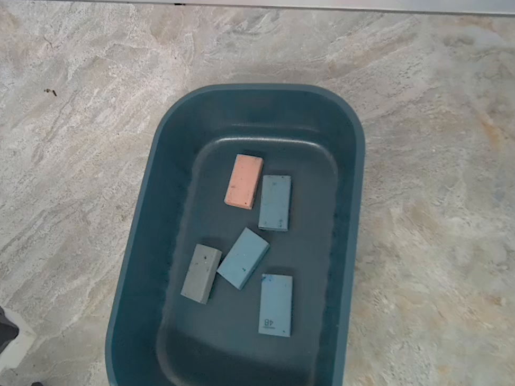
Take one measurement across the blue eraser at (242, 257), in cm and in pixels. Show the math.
True size ≈ 4.4 cm
Edges: (227, 281), (258, 235)
Size in the image = sqrt((258 - 227)^2 + (281 - 235)^2) = 55 px
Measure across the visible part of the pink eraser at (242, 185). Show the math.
True size ≈ 4.6 cm
Edges: (237, 207), (250, 155)
Size in the image = sqrt((250 - 237)^2 + (207 - 155)^2) = 54 px
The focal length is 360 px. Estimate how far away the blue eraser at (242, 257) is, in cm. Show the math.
Depth = focal length * true size / size in the image = 360 * 4.4 / 55 = 28.8 cm
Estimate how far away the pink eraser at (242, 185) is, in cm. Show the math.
Depth = focal length * true size / size in the image = 360 * 4.6 / 54 = 30.7 cm
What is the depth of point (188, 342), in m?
0.31
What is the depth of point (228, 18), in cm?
39.3
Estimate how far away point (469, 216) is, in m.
0.27
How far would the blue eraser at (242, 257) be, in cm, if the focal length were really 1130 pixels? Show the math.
Depth = focal length * true size / size in the image = 1130 * 4.4 / 55 = 90.4 cm
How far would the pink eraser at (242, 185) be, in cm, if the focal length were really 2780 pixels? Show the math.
Depth = focal length * true size / size in the image = 2780 * 4.6 / 54 = 236.8 cm
